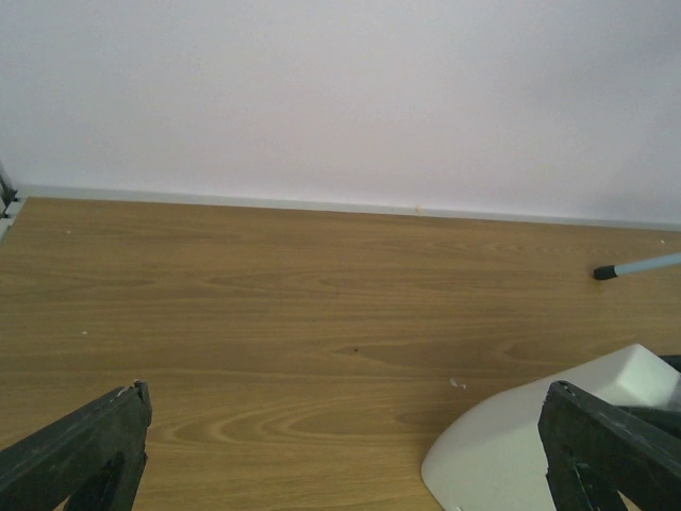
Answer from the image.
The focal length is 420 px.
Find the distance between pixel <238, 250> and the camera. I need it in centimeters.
Close to 48.9 centimeters.

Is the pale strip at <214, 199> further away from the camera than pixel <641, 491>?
yes

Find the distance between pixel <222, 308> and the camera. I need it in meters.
About 0.430 meters.

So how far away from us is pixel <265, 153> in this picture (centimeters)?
It's 53.0 centimeters away.

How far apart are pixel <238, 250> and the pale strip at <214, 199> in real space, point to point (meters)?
0.105 meters

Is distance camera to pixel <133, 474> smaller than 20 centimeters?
yes

